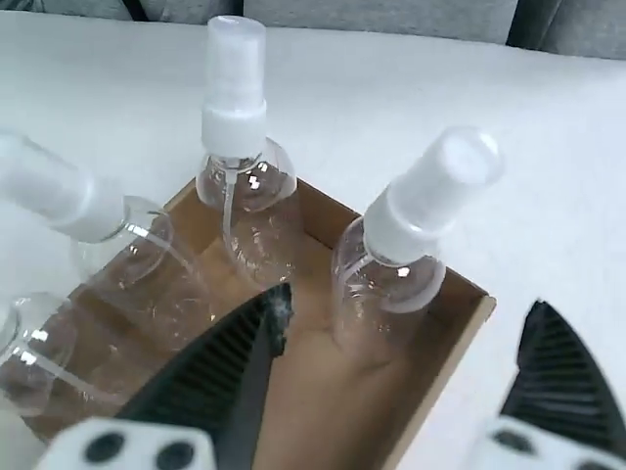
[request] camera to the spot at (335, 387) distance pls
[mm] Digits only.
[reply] 223
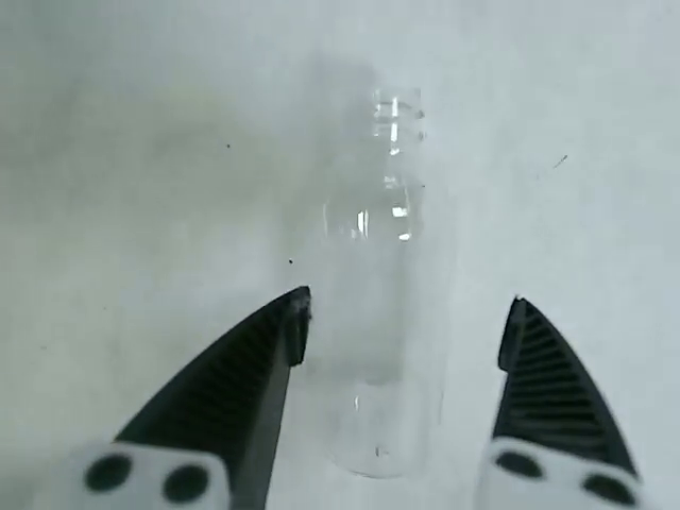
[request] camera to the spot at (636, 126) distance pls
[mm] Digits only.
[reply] 145
